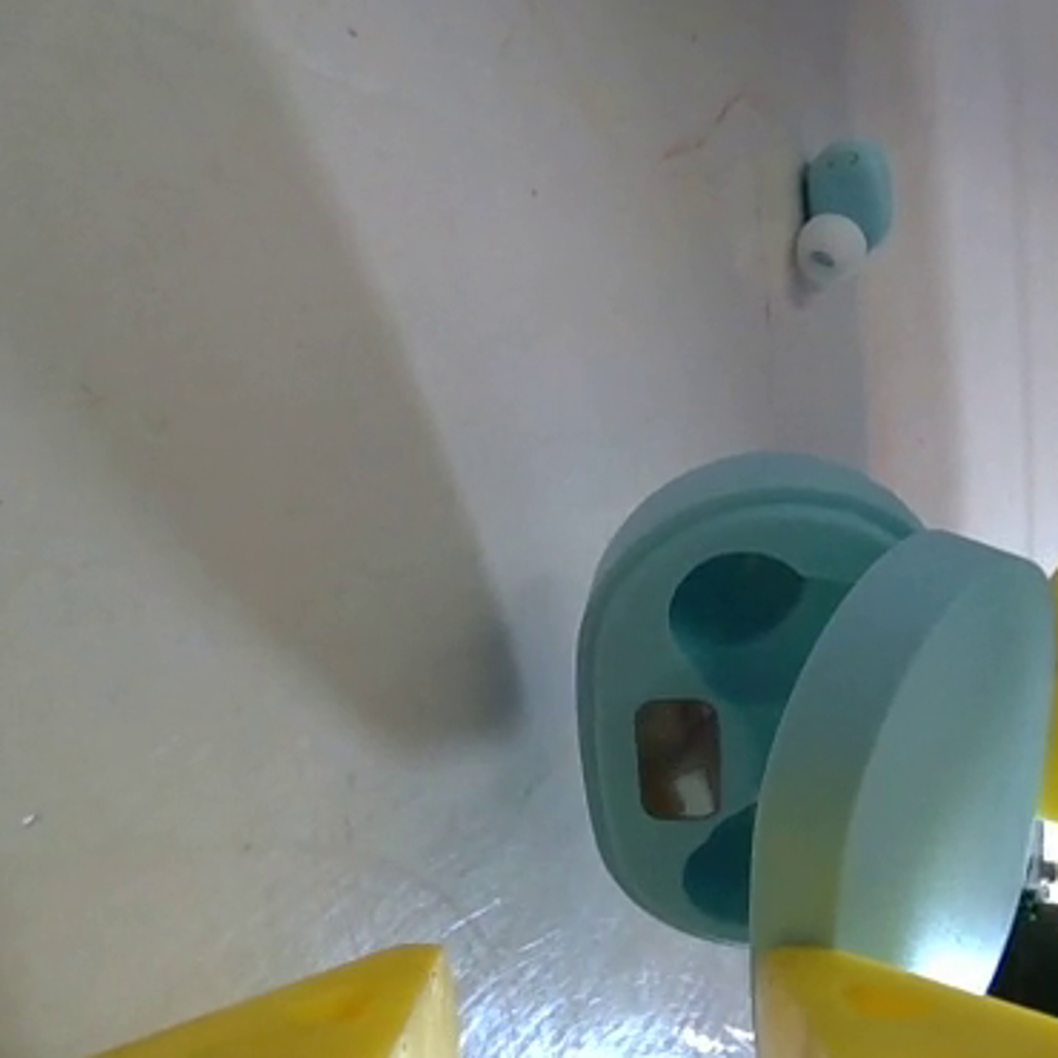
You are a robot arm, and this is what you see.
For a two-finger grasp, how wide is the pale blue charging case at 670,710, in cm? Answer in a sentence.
A grasp on the pale blue charging case at 670,710 requires a jaw opening of about 4.6 centimeters.
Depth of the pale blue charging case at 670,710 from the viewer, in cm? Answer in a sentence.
The range from the camera to the pale blue charging case at 670,710 is 11.4 centimeters.
